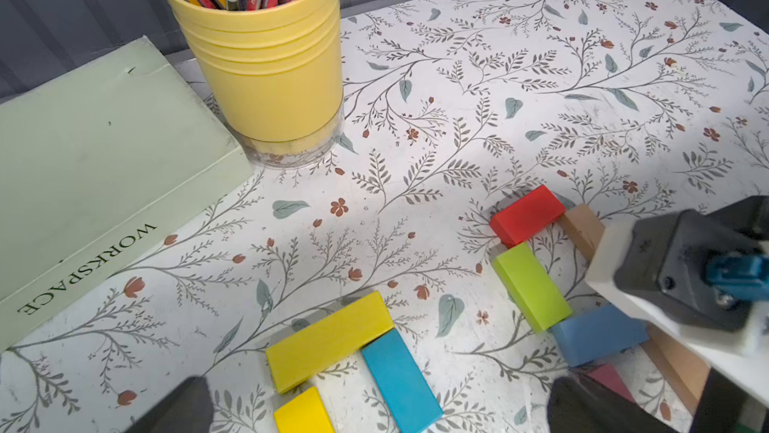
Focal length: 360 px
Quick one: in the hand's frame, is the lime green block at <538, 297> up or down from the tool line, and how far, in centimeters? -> Down 10 cm
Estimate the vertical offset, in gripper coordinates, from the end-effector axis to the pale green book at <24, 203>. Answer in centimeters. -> Down 4 cm
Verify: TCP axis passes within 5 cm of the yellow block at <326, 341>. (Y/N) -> N
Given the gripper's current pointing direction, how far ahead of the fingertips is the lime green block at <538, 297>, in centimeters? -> Approx. 15 cm
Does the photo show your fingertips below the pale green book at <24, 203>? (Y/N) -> Y
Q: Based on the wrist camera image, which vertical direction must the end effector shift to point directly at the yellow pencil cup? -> Up
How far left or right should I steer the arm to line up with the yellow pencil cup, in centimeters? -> Left 7 cm
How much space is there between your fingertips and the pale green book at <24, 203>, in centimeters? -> Approx. 32 cm
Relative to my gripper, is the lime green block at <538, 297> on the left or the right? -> Right
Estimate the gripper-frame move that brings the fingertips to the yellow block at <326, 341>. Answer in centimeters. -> Left 4 cm, down 12 cm and forward 12 cm
